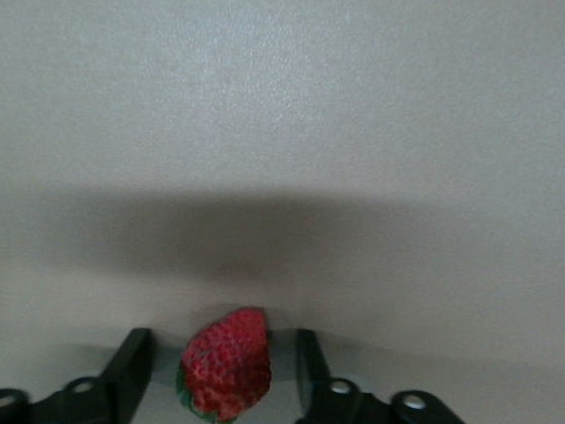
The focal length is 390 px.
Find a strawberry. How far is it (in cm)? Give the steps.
Pixel: (228, 377)
Endpoints: (182, 404), (267, 334)
Size in the image = sqrt((267 - 182)^2 + (404 - 334)^2) = 110 px
Real size: about 3.8 cm
Depth = focal length * real size / size in the image = 390 * 3.8 / 110 = 13.5 cm
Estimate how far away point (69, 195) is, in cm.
14.3
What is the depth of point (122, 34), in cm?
13.4
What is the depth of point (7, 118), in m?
0.14
